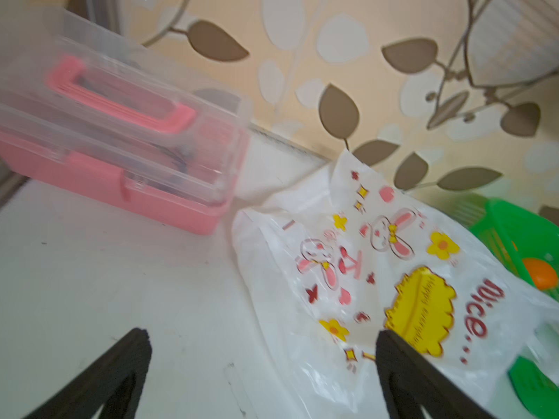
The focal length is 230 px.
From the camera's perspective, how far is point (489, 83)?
1.333ft

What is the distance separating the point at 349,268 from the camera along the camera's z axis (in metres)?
0.397

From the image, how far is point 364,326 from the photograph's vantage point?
34.0 centimetres

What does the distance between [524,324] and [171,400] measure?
15.40 inches

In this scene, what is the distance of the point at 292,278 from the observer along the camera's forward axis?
34.0cm

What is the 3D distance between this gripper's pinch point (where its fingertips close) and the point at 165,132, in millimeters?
205

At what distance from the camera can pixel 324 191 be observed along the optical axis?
18.01 inches

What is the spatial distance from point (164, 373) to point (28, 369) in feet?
0.367

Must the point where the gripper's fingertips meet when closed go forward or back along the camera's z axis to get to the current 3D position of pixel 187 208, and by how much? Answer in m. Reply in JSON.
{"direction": "forward", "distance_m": 0.158}

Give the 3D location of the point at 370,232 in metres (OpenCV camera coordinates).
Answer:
(0.146, 0.035, 0.392)

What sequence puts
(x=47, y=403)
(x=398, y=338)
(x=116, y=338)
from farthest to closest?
(x=116, y=338) → (x=398, y=338) → (x=47, y=403)

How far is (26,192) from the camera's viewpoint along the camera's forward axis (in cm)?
25.3

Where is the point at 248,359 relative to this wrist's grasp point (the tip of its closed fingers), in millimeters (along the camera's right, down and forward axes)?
(-29, 109, 167)

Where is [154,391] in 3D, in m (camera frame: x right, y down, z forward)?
(-0.120, 0.164, 0.216)

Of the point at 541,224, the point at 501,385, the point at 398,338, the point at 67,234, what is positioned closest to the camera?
the point at 398,338

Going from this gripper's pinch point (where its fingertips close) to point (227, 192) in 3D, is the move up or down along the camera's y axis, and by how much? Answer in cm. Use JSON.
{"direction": "up", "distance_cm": 6.9}

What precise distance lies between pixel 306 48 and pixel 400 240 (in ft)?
1.075

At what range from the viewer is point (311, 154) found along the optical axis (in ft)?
1.668

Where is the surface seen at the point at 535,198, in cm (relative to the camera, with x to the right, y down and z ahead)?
(56.8, -2.4, 56.1)

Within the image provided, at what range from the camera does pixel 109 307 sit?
0.232 meters

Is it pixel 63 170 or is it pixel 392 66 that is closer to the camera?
pixel 63 170

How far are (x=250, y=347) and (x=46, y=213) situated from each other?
277 mm

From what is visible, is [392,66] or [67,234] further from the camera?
[392,66]

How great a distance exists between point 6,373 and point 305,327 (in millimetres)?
295

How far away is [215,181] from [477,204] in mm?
639

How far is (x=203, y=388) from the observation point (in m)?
0.233

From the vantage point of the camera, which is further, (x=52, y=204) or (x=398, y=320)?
(x=398, y=320)
